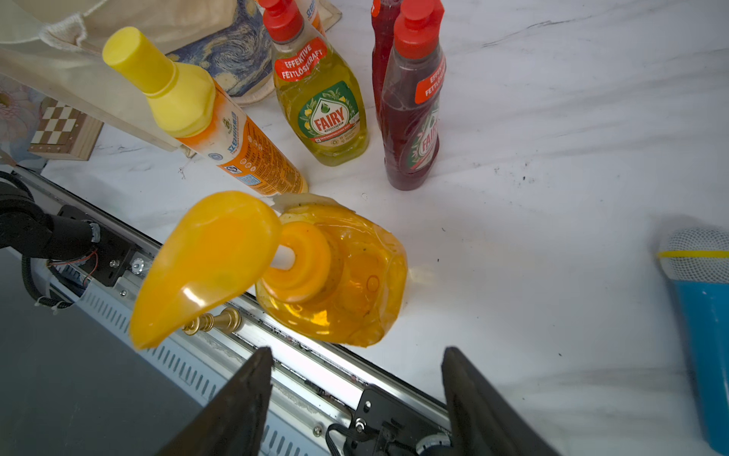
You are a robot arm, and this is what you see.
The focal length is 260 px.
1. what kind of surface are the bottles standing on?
white marble-look tabletop with grey veins
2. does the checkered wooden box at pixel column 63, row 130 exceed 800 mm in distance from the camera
nope
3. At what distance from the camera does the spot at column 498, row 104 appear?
roughly 345 mm
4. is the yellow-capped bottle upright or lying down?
upright
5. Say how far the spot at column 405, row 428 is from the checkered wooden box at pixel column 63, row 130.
roughly 766 mm
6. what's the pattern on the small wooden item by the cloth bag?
checkerboard squares
